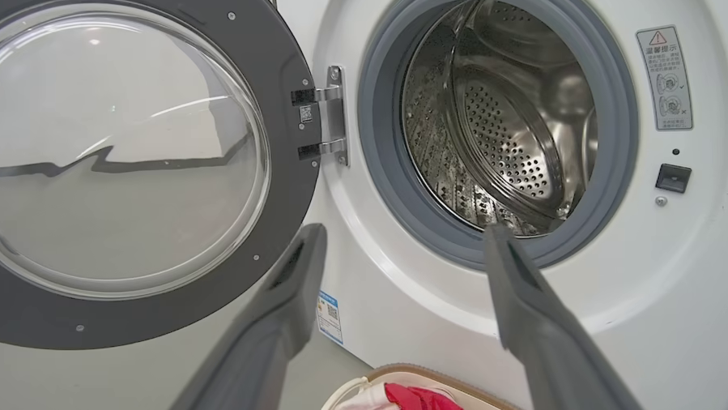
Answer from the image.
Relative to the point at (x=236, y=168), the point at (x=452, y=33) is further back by 271 mm.
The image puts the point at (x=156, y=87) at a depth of 418 mm.
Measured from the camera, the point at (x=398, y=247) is 596 mm away.
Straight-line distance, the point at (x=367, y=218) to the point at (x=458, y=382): 271 mm.
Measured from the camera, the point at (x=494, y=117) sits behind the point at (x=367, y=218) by 195 mm.
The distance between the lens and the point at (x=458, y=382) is 546 mm.
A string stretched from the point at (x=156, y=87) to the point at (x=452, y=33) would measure 566 mm.
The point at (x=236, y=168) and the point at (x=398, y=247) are 255 mm apart.
